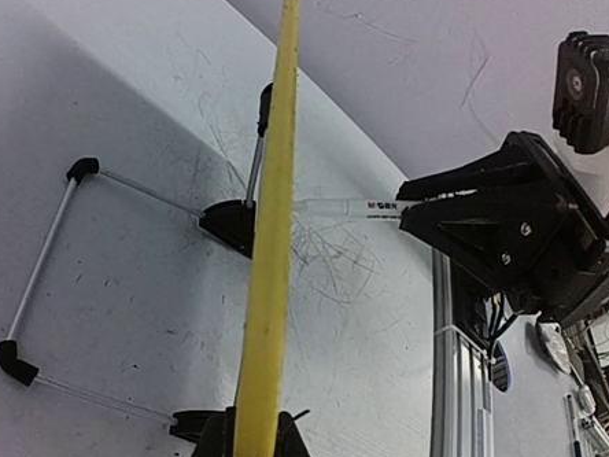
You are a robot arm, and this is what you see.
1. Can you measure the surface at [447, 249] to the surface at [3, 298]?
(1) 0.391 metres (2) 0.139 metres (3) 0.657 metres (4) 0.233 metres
(4)
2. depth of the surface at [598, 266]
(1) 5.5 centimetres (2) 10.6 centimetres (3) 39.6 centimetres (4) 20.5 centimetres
(4)
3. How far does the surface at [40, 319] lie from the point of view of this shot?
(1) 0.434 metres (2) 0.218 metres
(2)
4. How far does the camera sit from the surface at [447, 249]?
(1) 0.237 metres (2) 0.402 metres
(1)
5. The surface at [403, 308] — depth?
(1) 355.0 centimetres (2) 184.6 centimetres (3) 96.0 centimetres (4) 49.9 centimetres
(4)
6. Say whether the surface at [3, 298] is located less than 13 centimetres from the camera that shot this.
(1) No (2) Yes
(1)
